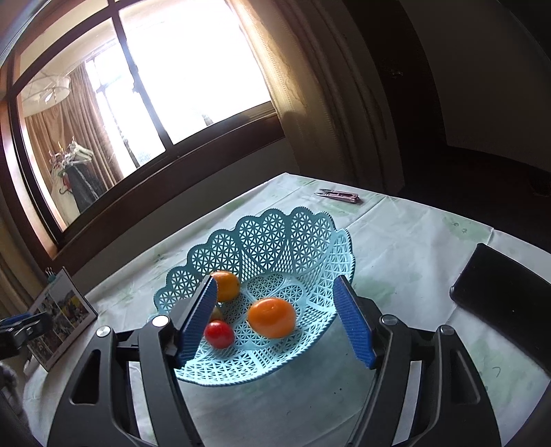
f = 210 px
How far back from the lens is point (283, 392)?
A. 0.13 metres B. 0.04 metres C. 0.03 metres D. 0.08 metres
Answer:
A. 0.13 metres
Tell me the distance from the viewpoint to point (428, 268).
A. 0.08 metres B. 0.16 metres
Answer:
B. 0.16 metres
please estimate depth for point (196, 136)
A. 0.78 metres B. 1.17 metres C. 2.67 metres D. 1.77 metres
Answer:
A. 0.78 metres
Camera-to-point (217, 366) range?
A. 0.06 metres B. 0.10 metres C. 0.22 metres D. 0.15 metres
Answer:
D. 0.15 metres
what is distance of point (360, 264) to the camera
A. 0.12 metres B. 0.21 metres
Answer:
B. 0.21 metres
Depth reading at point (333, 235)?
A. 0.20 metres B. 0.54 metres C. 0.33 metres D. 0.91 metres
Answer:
A. 0.20 metres
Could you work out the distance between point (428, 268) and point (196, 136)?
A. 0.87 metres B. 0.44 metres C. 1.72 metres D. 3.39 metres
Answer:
A. 0.87 metres
